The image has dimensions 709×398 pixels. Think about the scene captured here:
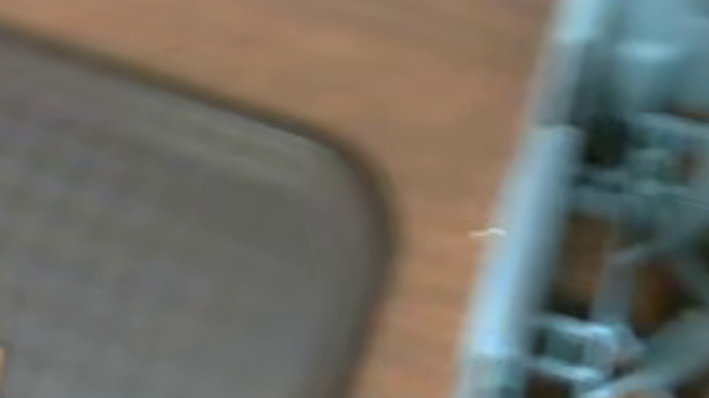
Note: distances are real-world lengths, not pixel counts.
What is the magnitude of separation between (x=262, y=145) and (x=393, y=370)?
10.0 cm

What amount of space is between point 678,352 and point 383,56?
170 mm

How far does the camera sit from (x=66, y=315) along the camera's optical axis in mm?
323

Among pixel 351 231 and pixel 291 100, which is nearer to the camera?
pixel 351 231

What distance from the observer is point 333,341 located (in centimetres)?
31.2

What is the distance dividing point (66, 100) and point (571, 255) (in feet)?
0.677

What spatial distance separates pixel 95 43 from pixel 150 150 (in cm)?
5.6

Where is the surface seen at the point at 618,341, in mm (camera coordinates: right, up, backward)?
(94, -51, -291)

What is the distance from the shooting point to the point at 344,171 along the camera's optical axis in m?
0.329

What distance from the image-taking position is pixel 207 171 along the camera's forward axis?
0.338 metres

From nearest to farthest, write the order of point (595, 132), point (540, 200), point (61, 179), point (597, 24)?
point (540, 200)
point (597, 24)
point (595, 132)
point (61, 179)

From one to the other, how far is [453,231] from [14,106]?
180mm

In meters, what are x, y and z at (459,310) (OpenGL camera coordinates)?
(0.040, -0.042, -0.316)

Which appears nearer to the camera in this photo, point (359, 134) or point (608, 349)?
point (608, 349)

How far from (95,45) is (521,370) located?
0.216 metres

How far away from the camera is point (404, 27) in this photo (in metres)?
0.357

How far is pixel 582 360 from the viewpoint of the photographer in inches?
11.41

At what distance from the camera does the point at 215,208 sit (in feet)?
1.091

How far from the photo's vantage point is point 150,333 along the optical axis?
1.043 feet

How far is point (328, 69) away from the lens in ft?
1.156

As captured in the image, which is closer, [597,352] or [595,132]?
[597,352]

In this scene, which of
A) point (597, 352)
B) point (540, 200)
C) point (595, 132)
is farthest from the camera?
point (595, 132)

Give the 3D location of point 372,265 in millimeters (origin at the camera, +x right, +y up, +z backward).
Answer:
(8, -25, -321)
